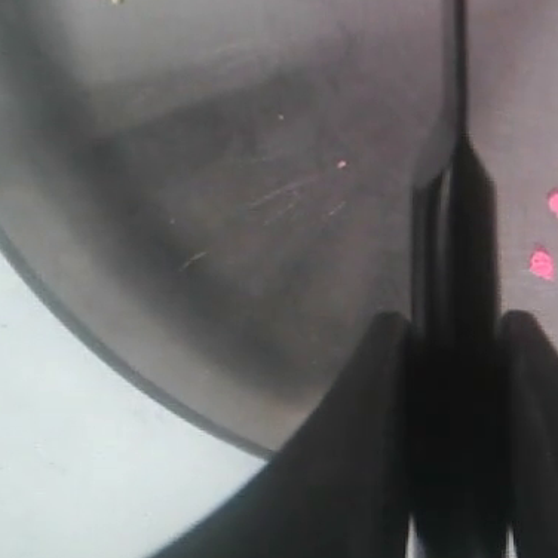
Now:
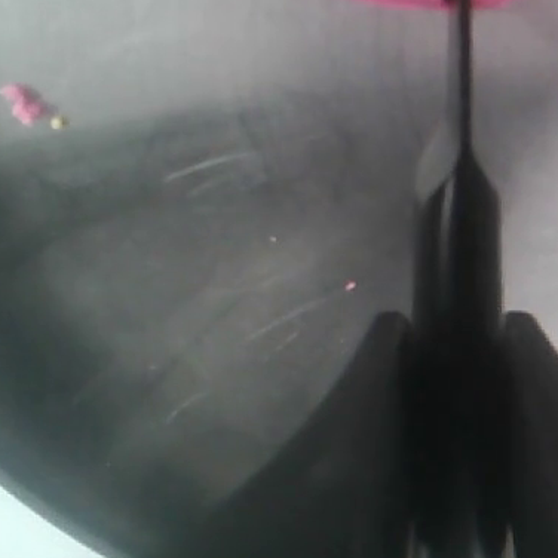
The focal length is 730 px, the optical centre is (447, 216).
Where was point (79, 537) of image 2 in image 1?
[102, 356]
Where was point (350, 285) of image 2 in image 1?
[342, 164]
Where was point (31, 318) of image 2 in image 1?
[78, 166]
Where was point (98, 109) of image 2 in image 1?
out of view
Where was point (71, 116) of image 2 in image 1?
out of view
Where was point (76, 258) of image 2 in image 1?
[119, 119]
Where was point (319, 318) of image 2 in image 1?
[314, 190]
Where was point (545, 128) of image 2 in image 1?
[507, 40]
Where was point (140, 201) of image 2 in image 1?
[175, 73]
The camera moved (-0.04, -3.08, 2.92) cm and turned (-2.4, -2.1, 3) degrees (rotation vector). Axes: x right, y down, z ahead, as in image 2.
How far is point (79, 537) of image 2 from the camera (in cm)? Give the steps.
In image 1: (102, 356)
Lens distortion: small
Corrected for the turn = (102, 356) rotated by (2.4, 2.1, -3) degrees = (143, 339)
Disparity in y = 339 - 537 = -198 px
Pixels from centre = 339 - 216 = 123 px
Depth = (focal length × move down - pixels from centre × move ahead) / disparity = (730 × (-3.08) - 123 × 2.92) / (-198) = (-2248.4 - 359.16) / (-198) = -2607.56 / (-198) = 13.2 cm
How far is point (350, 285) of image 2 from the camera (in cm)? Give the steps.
In image 1: (342, 164)
Lens distortion: small
Corrected for the turn = (342, 164) rotated by (2.4, 2.1, -3) degrees = (365, 138)
Disparity in y = 138 - 285 = -147 px
Pixels from centre = 138 - 216 = -78 px
Depth = (focal length × move down - pixels from centre × move ahead) / disparity = (730 × (-3.08) - (-78) × 2.92) / (-147) = (-2248.4 - (-227.76)) / (-147) = -2020.64 / (-147) = 13.7 cm
